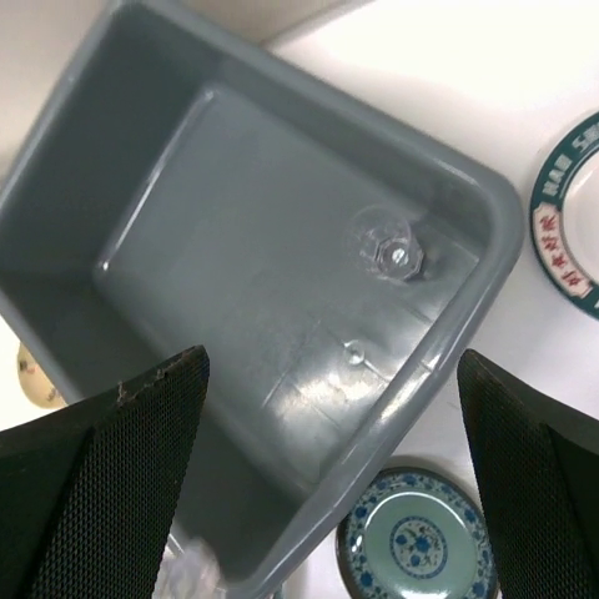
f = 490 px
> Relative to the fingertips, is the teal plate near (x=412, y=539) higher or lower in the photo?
lower
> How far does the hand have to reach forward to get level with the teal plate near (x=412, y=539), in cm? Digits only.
3.6
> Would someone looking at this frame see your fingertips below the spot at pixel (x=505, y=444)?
no
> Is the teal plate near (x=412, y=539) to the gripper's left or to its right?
right
